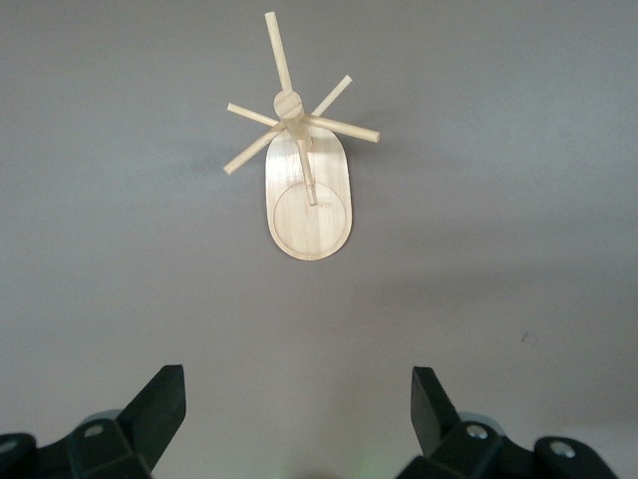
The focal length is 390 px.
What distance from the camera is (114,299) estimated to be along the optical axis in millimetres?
660

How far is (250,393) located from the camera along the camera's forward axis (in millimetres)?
682

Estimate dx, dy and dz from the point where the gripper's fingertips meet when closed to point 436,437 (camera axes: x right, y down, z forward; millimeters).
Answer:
(45, -3, -47)

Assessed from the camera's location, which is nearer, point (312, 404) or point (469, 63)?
point (469, 63)

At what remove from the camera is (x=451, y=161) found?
2.065 feet

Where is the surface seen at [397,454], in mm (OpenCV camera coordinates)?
(136, 383, 697)

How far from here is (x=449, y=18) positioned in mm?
602

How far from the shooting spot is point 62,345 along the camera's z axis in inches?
26.39

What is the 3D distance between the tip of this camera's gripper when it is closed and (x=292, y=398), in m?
0.562

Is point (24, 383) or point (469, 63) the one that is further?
point (24, 383)

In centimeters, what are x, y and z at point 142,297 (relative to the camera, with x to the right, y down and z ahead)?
(-30.9, 9.3, 65.9)

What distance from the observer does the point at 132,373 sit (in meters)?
0.678

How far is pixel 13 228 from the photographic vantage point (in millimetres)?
644

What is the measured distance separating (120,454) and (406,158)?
0.600m

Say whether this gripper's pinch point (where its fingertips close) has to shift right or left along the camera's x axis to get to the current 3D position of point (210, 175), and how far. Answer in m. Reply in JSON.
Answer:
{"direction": "left", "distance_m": 0.172}

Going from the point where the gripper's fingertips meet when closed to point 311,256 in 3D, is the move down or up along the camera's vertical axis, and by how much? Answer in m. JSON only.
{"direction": "up", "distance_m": 0.040}

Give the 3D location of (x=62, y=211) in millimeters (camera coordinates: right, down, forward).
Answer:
(-434, -55, 640)

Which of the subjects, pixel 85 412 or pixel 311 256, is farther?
pixel 85 412

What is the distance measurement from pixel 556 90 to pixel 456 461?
697mm

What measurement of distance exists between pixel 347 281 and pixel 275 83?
1.126ft

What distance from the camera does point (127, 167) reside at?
63.1 centimetres

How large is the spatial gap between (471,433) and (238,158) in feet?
1.061

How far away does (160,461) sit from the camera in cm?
70.1

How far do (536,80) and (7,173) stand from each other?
875 millimetres

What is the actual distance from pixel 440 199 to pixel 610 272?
0.323 meters
